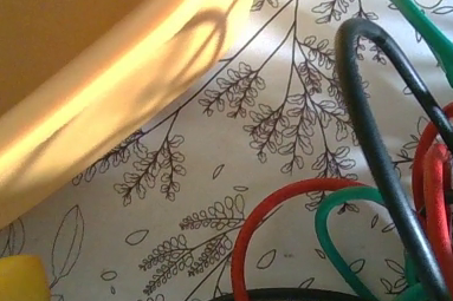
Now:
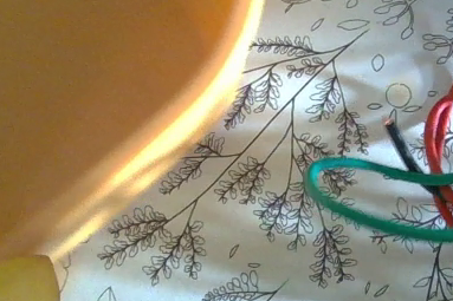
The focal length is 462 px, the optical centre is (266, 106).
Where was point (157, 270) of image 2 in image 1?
[130, 189]
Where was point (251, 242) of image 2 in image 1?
[238, 162]
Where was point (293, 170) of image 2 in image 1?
[293, 80]
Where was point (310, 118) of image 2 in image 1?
[317, 19]
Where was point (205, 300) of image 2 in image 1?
[182, 225]
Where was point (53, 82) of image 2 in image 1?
out of view
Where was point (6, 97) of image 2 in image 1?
out of view
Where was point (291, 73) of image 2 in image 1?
out of view
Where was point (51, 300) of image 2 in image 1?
on the gripper
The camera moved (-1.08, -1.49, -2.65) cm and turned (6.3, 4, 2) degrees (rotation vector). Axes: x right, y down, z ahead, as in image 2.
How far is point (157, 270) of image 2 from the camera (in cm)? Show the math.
In image 1: (130, 189)
Lens distortion: small
Without the rotation = (130, 189) rotated by (-6.3, -4, -2) degrees = (94, 251)
Disparity in x = 94 - 157 = -63 px
Pixels from centre = 94 - 266 = -172 px
Depth = (focal length * move right - pixels from centre * move ahead) / disparity = (462 * (-1.08) - (-172) * (-2.65)) / (-63) = (-498.96 - 455.8) / (-63) = -954.76 / (-63) = 15.2 cm
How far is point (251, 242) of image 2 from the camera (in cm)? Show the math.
In image 1: (238, 162)
Lens distortion: small
Without the rotation = (238, 162) rotated by (-6.3, -4, -2) degrees = (207, 217)
Disparity in x = 207 - 251 = -44 px
Pixels from centre = 207 - 266 = -59 px
Depth = (focal length * move right - pixels from centre * move ahead) / disparity = (462 * (-1.08) - (-59) * (-2.65)) / (-44) = (-498.96 - 156.35) / (-44) = -655.31 / (-44) = 14.9 cm
